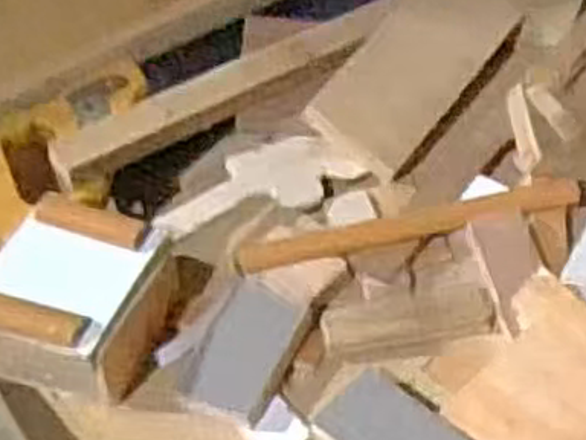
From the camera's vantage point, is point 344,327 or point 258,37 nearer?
point 344,327

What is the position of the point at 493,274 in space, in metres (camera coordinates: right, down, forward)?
(0.111, 0.030, 0.567)

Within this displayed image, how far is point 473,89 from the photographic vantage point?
0.67 metres

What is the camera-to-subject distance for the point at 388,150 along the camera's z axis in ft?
2.15

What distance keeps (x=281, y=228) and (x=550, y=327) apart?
0.18 meters

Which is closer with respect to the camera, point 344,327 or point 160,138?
point 344,327

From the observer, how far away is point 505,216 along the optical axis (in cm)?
59.7

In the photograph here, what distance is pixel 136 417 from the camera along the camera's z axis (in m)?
0.57

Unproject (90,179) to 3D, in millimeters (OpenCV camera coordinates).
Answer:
(-118, -25, 638)

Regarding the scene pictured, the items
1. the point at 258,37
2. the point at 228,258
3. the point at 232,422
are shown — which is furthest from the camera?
the point at 258,37

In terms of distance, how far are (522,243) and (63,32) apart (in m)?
0.34

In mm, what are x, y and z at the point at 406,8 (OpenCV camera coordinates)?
(75, -141, 683)

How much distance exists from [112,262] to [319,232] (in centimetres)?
12.8

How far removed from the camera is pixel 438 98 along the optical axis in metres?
0.66

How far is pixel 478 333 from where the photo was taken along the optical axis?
557mm

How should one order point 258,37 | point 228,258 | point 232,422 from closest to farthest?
point 232,422 < point 228,258 < point 258,37

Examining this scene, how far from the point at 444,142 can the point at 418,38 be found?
7.5cm

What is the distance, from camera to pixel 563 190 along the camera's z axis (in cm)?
60.8

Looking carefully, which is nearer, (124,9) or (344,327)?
(344,327)

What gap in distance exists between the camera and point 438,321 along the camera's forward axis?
582 mm

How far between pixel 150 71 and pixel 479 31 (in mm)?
221

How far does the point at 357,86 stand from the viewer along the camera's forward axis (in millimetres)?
670
